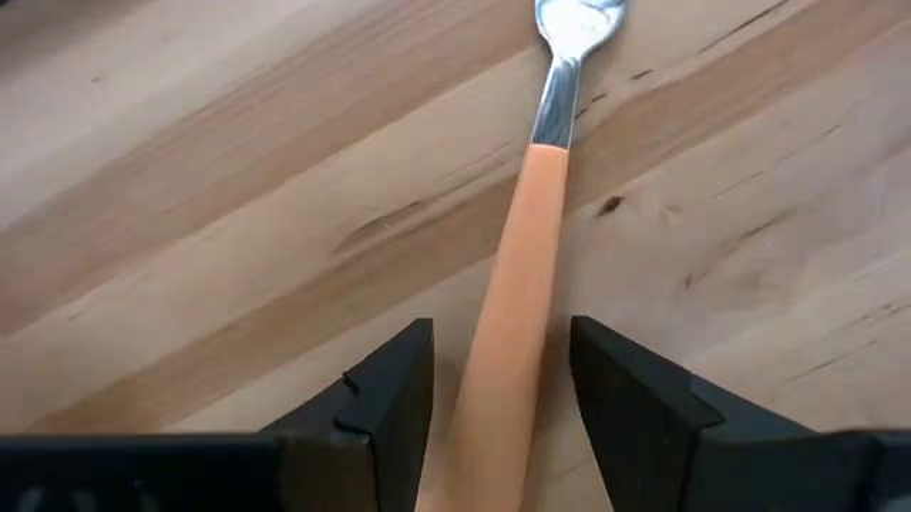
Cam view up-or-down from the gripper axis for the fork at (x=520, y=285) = up
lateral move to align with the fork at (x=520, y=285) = right: 0.2 cm
